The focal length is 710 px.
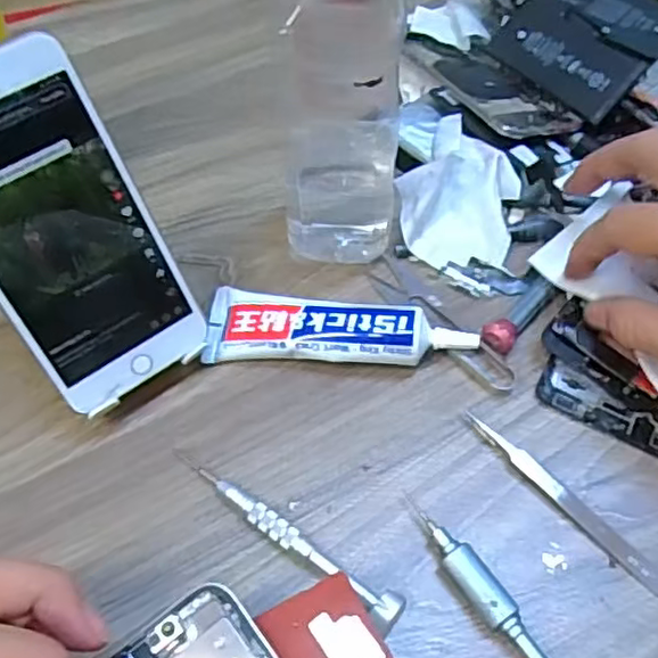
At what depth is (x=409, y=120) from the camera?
0.439 metres

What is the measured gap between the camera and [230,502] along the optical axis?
12.91 inches

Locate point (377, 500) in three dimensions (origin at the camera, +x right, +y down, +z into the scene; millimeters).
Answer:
(23, 81, 333)

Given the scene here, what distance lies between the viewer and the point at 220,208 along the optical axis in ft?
1.408

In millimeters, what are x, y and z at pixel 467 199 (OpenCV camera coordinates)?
(79, -74, 407)

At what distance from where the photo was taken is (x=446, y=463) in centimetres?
34.1

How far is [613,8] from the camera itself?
449mm

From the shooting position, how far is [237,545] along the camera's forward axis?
1.058 ft

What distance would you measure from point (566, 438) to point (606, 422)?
2.1 centimetres

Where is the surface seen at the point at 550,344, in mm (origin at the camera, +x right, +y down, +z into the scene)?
(113, 8, 362)

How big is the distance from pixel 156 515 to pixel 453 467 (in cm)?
14.2

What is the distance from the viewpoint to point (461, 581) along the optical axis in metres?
0.300

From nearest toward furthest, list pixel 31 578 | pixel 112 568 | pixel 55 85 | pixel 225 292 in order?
pixel 31 578 → pixel 55 85 → pixel 112 568 → pixel 225 292

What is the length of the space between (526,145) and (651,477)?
7.85 inches

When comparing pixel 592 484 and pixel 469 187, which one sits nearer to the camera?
pixel 592 484

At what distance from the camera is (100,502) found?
13.11 inches

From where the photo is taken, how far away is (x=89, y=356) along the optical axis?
1.069 ft

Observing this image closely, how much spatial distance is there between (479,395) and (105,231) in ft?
0.648

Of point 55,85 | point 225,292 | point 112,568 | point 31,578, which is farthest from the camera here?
point 225,292

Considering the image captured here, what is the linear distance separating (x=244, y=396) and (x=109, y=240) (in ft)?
0.333

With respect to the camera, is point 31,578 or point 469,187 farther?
point 469,187

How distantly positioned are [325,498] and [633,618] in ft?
0.469

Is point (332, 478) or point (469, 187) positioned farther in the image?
point (469, 187)
